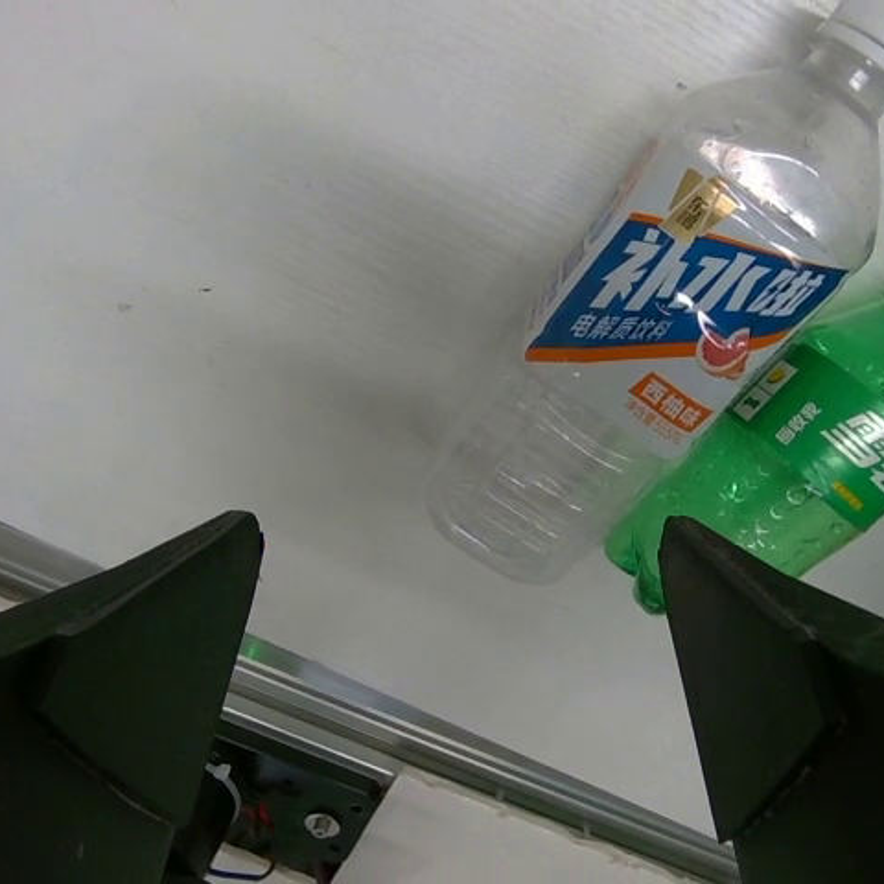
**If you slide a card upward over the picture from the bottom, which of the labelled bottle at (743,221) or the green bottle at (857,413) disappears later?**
the labelled bottle

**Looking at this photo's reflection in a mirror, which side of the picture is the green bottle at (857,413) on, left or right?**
left

